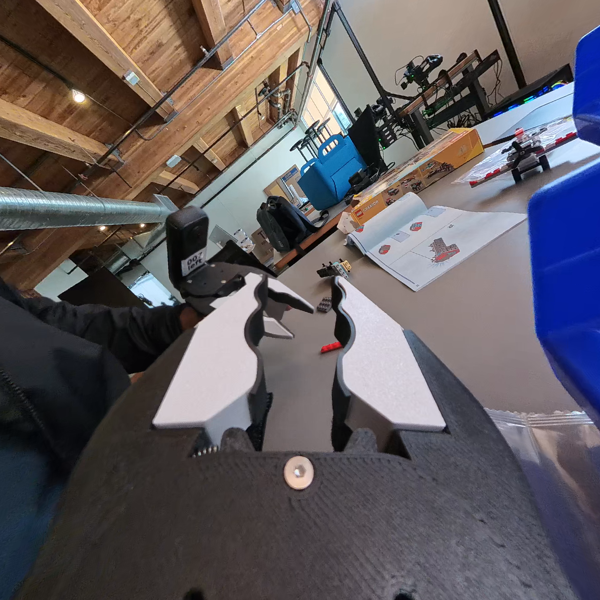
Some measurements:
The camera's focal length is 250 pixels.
1. Which one's nearer, the point at [3, 92] or the small built plane at [522, 156]? Tell me briefly.
The small built plane at [522, 156].
2. From the camera's point of view, how much farther is the point at [152, 213] than the point at [412, 24] in m? Tell me briefly.
Estimated 2.12 meters.
3. Tell me the distance from the camera to the point at [60, 390]. (in m) Tell me briefly.
Looks like 0.22 meters.
4. What's the camera depth reading for the point at [390, 107] in m? Tell me briefly.
About 2.39 meters from the camera.
5. How far is the point at [572, 502] from where the picture was taken in m? Tell me briefly.
Maybe 0.10 meters.
